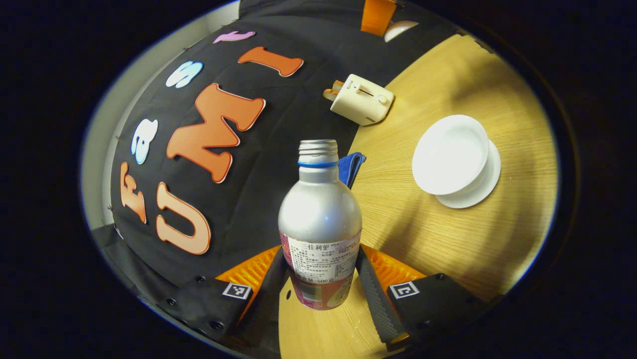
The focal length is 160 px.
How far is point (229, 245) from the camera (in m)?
0.49
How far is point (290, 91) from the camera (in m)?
0.50
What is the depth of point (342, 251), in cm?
9.5
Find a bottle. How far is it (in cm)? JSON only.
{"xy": [319, 212], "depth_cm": 9.1}
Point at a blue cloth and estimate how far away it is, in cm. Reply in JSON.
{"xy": [350, 162], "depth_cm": 44.0}
